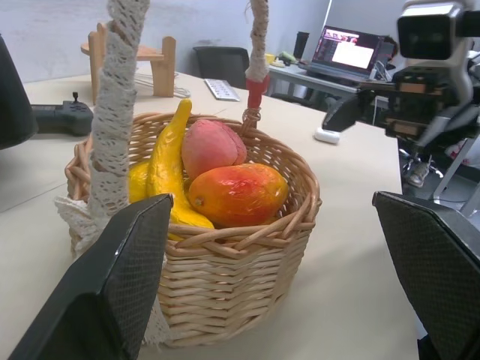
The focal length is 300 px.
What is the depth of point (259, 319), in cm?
20.5
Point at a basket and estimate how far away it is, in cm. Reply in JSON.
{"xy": [227, 277], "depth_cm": 17.5}
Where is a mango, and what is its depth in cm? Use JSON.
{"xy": [241, 195], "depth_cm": 20.2}
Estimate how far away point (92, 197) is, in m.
0.141
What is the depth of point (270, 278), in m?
0.189
